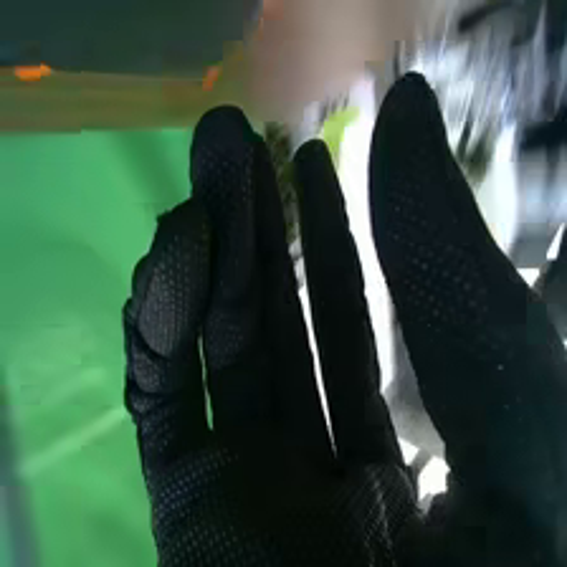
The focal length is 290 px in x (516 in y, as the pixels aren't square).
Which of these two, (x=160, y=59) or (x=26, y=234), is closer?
(x=160, y=59)

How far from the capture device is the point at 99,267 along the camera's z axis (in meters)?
1.034

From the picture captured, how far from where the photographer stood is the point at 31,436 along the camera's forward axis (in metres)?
0.916

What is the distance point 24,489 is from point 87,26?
1.097 meters

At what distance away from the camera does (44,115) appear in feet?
0.907

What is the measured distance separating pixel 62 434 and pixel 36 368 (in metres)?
0.148

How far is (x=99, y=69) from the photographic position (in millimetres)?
241

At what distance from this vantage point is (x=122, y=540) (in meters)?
1.079

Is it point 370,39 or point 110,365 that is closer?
point 370,39

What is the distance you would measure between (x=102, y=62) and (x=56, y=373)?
39.25 inches

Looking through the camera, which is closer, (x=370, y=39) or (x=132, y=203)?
(x=370, y=39)

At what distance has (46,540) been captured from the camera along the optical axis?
36.95 inches

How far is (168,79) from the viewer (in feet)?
0.954

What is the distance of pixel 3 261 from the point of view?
2.890ft

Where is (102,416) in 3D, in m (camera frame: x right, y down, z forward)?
(-0.673, 0.278, 1.039)

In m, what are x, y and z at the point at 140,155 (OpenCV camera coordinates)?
(-0.561, -0.273, 1.096)

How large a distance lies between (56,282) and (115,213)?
22.3 centimetres

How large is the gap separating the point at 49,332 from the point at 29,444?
204 millimetres

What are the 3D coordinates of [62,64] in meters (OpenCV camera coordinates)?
(-0.175, -0.095, 0.221)

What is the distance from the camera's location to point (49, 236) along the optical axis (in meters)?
0.947

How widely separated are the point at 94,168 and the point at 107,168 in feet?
0.129
